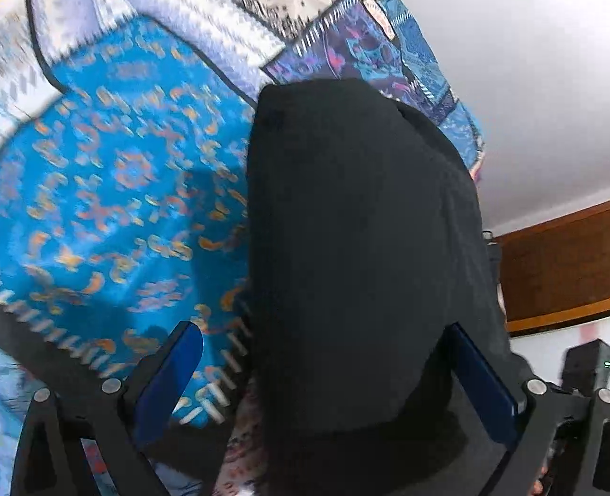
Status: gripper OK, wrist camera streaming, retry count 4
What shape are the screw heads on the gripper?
round

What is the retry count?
4

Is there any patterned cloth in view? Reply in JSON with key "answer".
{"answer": "yes"}

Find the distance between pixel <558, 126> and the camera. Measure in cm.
104.0 cm

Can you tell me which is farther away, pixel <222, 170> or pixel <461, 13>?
Pixel <461, 13>

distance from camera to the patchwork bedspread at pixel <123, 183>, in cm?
15.0 cm

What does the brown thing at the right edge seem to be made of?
wood

